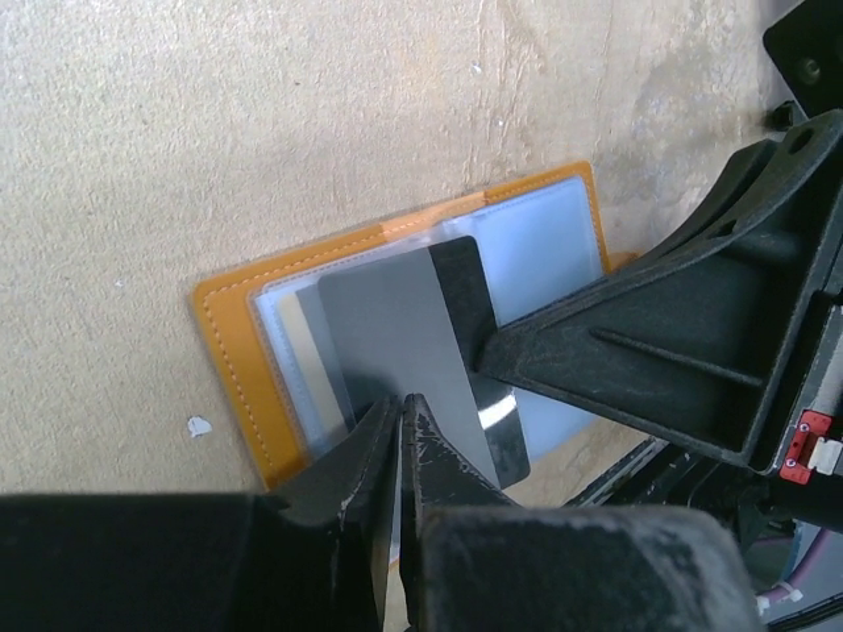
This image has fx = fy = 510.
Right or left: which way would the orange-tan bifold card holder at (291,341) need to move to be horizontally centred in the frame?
Right.
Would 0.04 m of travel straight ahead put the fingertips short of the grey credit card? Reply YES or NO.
NO.
